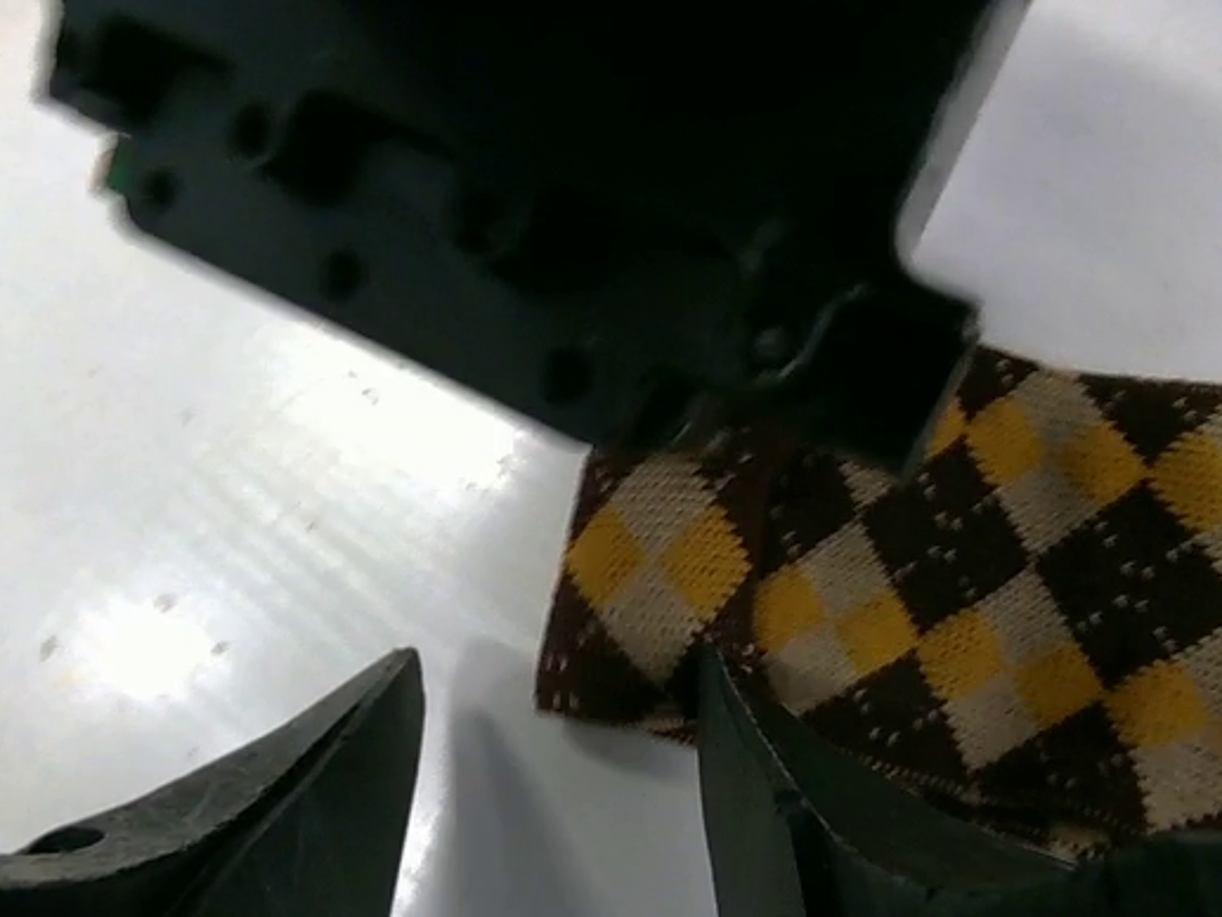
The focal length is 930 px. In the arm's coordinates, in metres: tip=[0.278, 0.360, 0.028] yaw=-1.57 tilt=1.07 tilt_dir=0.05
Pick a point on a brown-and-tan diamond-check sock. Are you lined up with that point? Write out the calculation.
Brown-and-tan diamond-check sock: pixel (1060, 627)
Spot straight below the gripper: (560, 680)
Error right in the image ≈ 0.081 m
Error up in the image ≈ 0.008 m
Image right, in the arm's axes = (cos(yaw), sin(yaw)) = (cos(-1.57), sin(-1.57)) = (0.001, -1.000)
Image up, in the arm's axes = (-sin(yaw), cos(yaw)) = (1.000, 0.001)
Move = error right × image right + error up × image up = 0.081 × (0.001, -1.000) + 0.008 × (1.000, 0.001) = (0.008, -0.081) m
Goal = tip + move = (0.278, 0.360) + (0.008, -0.081) = (0.286, 0.279) m
Distance to move = √(0.008² + (-0.081)²) = 0.081 m
Lined up (within 0.02 m)? 0.081 ≥ 0.02, so no
